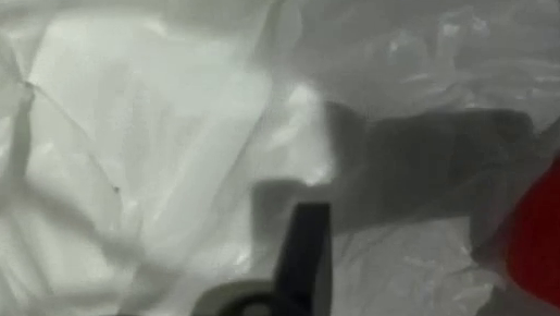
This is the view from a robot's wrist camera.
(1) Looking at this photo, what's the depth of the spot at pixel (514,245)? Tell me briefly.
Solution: About 20.7 cm from the camera.
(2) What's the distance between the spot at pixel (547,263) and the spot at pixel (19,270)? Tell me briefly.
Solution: Looks like 13.6 cm.
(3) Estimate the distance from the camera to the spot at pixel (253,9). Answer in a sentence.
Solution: It's roughly 19.6 cm from the lens.
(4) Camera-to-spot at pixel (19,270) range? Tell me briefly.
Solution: About 22.1 cm.
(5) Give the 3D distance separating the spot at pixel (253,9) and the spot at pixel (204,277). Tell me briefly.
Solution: Around 7.4 cm, point to point.
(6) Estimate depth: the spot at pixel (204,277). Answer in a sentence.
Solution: It's 22.1 cm away.
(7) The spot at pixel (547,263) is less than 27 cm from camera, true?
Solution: Yes.
